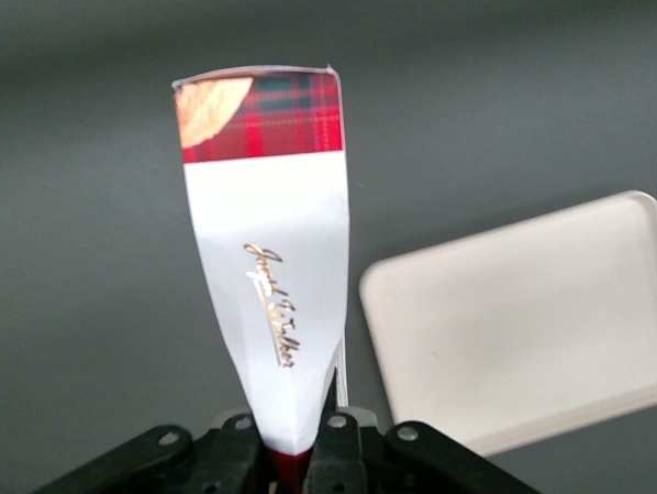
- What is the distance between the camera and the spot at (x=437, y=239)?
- 19.9 inches
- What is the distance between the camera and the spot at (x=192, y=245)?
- 19.3 inches
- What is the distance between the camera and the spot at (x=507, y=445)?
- 20.8 inches
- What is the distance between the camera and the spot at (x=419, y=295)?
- 20.0 inches
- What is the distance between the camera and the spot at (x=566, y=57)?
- 19.5 inches
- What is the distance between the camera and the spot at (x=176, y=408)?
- 19.9 inches
